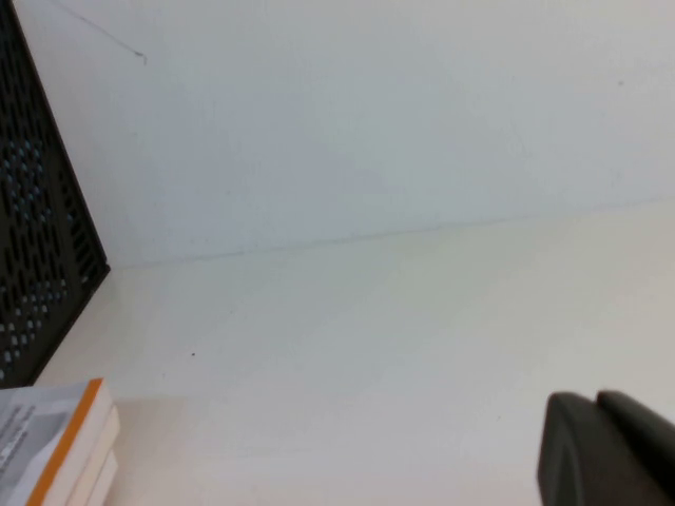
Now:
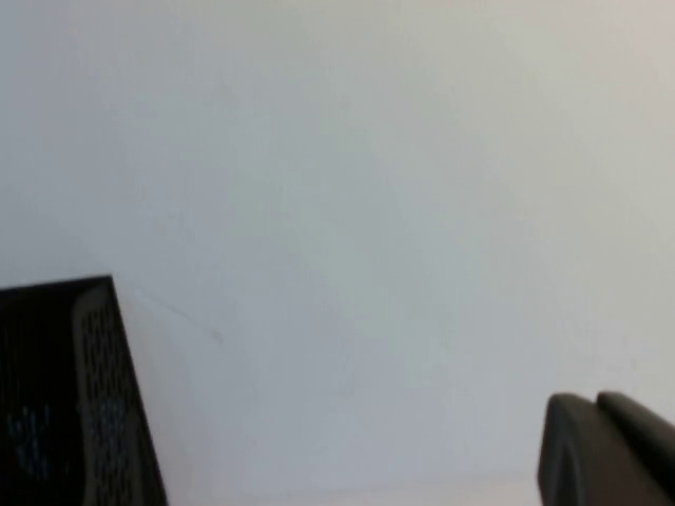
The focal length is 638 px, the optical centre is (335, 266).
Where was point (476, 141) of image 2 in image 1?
out of view
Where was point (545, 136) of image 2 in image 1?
out of view
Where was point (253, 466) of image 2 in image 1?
[196, 216]
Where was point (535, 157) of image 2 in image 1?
out of view
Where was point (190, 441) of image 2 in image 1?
[123, 188]
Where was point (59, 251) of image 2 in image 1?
out of view
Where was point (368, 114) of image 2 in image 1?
out of view
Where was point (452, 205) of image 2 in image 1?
out of view
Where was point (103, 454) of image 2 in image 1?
[18, 192]
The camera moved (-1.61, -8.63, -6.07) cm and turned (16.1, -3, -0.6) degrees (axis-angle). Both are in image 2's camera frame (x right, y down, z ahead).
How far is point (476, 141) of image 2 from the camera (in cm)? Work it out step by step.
In image 1: out of view, so can't triangulate
Depth: about 56.6 cm
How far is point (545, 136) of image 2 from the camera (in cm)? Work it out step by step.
In image 1: out of view, so can't triangulate
Depth: about 56.2 cm
